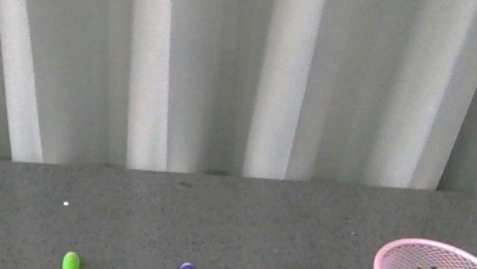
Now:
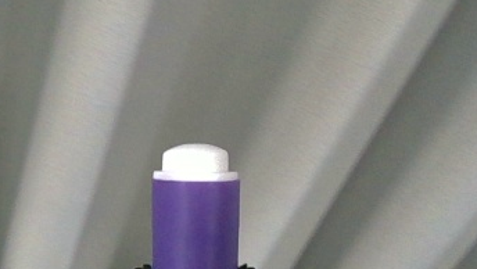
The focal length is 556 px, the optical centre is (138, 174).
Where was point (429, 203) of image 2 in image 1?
out of view
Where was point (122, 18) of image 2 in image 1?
out of view
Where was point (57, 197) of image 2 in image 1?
[281, 103]
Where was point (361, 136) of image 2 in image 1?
out of view
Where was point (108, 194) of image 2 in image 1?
[313, 99]
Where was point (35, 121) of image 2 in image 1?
[265, 58]
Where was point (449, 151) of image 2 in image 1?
out of view
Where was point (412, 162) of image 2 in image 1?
out of view
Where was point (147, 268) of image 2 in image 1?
on the gripper
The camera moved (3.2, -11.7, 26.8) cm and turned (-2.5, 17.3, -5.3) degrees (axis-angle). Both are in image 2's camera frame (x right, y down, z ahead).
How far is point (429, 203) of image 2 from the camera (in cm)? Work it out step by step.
Same point in image 1: out of view, so can't triangulate
Depth ≈ 44.5 cm
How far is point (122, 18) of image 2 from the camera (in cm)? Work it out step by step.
Same point in image 1: out of view, so can't triangulate
Depth ≈ 29.9 cm
